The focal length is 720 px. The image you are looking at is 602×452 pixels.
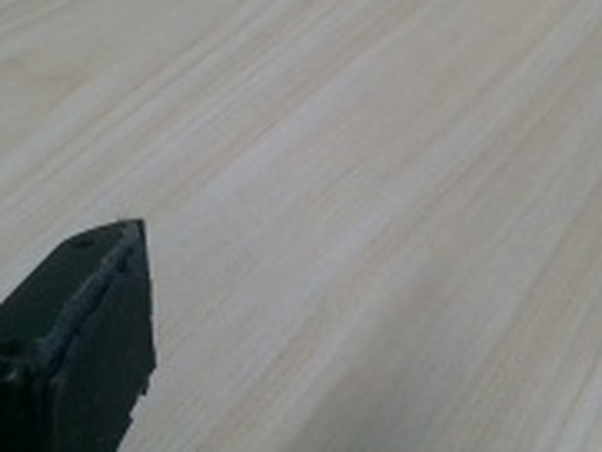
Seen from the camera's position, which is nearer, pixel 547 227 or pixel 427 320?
pixel 427 320

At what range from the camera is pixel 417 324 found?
17.4cm

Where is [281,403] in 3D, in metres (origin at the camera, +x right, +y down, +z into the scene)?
(-0.004, 0.039, 0.157)

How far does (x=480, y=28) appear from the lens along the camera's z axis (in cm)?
24.8

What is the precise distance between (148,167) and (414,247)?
7.2 cm

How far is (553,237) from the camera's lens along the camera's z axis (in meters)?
0.20

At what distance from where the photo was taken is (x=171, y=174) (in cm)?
18.9

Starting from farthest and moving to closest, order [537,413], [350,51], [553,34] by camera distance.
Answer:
[553,34] > [350,51] > [537,413]

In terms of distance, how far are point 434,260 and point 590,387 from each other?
48 millimetres

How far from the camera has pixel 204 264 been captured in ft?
0.57

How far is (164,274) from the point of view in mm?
171

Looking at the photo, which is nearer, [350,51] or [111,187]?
[111,187]

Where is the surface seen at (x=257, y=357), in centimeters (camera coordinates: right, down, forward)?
(-1.0, 2.9, 16.2)

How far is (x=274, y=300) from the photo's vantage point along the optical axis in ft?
0.56

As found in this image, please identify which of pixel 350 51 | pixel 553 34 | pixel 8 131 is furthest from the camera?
pixel 553 34

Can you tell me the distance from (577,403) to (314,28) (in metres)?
0.14

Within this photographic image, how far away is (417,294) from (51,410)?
0.12m

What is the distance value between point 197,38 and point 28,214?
0.08 meters

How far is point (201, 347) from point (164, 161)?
0.06 m

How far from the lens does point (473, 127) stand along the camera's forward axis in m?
0.22

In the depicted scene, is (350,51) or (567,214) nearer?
(567,214)

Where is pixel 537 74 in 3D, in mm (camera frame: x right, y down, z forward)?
(79, -50, 238)

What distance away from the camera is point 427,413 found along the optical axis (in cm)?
16.1
